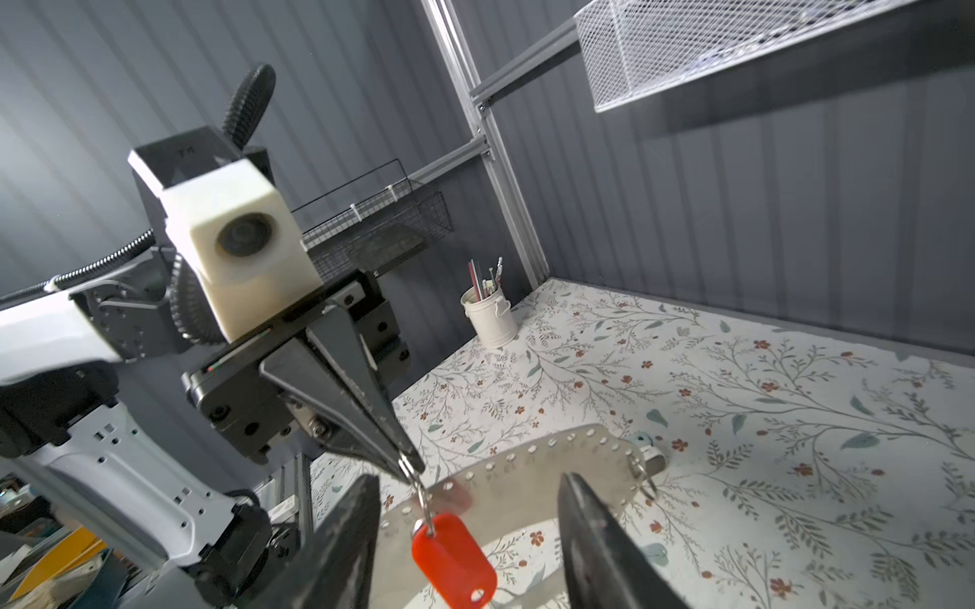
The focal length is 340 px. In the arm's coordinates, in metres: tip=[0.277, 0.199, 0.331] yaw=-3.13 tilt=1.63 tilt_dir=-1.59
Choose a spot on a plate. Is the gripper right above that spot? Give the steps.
Plate: pixel (527, 463)
Going straight down, the gripper lands: below the image
Offset right in the image ≈ 0.010 m
Offset up in the image ≈ 0.038 m
Image right, in the arm's axes = (cos(yaw), sin(yaw)) = (cos(-3.13), sin(-3.13)) = (-1.000, -0.012)
Image up, in the arm's axes = (-sin(yaw), cos(yaw)) = (0.012, -1.000)
Move = offset right × image right + offset up × image up = 0.010 × (-1.000, -0.012) + 0.038 × (0.012, -1.000) = (-0.010, -0.038) m
Target = tip + move = (0.277, 0.199) + (-0.010, -0.038) = (0.267, 0.161) m
Distance to move = √((-0.010)² + (-0.038)²) = 0.039 m
Lined up (within 0.02 m)? 0.039 ≥ 0.02, so no
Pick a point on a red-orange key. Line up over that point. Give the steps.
Red-orange key: pixel (453, 559)
Going straight down, the gripper lands: below the image
Offset right in the image ≈ -0.025 m
Offset up in the image ≈ 0.015 m
Image right, in the arm's axes = (cos(yaw), sin(yaw)) = (cos(-3.13), sin(-3.13)) = (-1.000, -0.012)
Image up, in the arm's axes = (-sin(yaw), cos(yaw)) = (0.012, -1.000)
Move = offset right × image right + offset up × image up = -0.025 × (-1.000, -0.012) + 0.015 × (0.012, -1.000) = (0.025, -0.015) m
Target = tip + move = (0.277, 0.199) + (0.025, -0.015) = (0.302, 0.184) m
Distance to move = √(0.025² + (-0.015)²) = 0.029 m
Lined up to begin with (within 0.02 m)? 0.029 ≥ 0.02, so no
